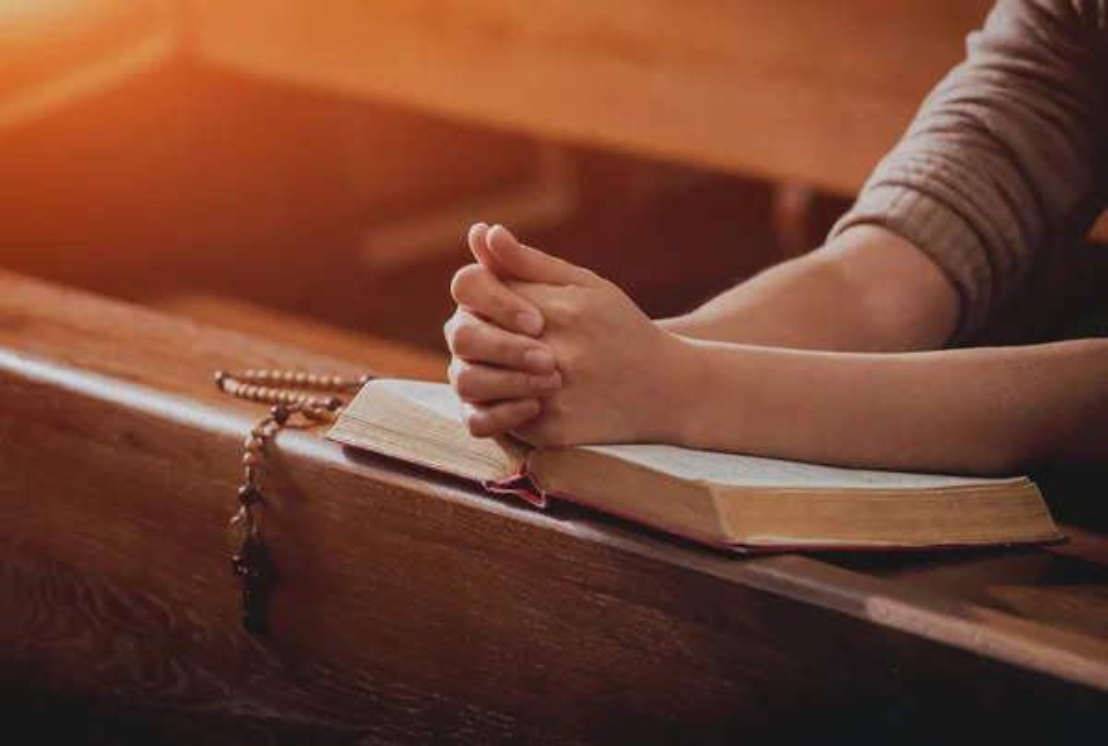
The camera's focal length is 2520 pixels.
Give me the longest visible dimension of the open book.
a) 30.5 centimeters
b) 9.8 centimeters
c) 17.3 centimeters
a
